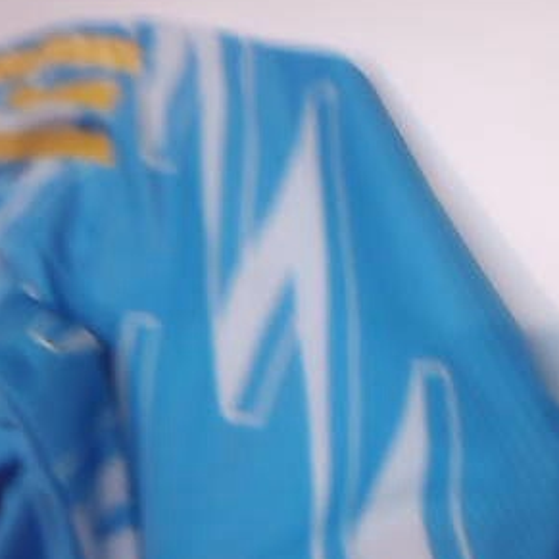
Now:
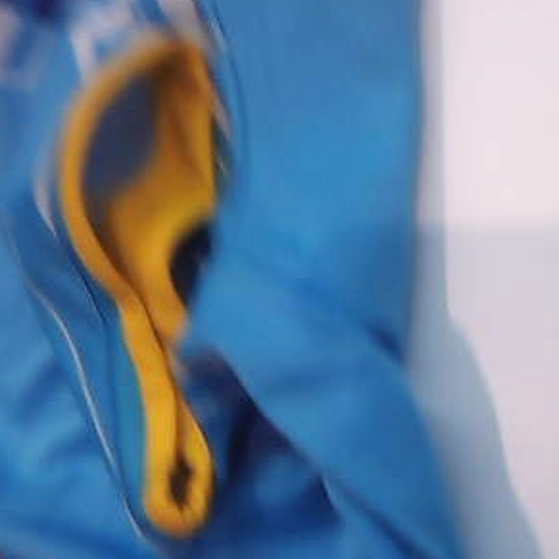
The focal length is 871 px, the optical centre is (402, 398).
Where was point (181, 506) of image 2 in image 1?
out of view
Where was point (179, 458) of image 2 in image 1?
out of view
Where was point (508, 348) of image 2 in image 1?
out of view
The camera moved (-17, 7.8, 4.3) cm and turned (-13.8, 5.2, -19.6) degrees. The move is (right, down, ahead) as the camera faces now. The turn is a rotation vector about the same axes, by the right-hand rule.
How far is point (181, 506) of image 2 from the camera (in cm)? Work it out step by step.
In image 1: out of view, so can't triangulate
Depth by eye ≈ 24.3 cm
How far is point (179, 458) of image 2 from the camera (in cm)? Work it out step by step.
In image 1: out of view, so can't triangulate
Depth by eye ≈ 24.8 cm
